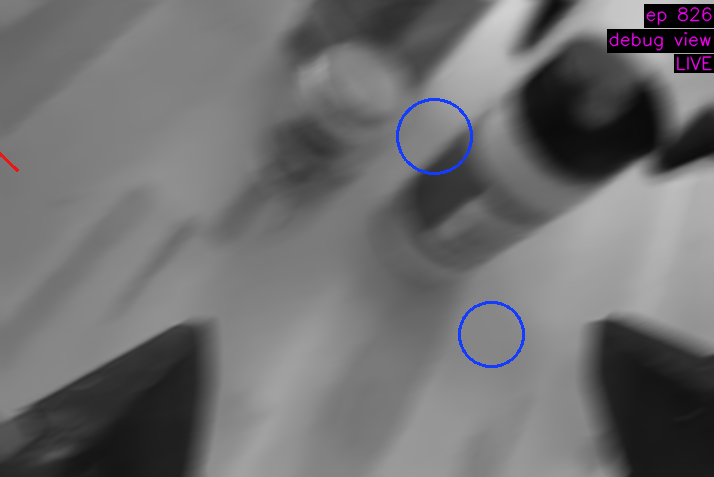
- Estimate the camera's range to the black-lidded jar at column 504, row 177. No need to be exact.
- 9 inches
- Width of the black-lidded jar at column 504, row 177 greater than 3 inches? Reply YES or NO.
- NO
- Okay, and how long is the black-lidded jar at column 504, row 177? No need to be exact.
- 5 inches
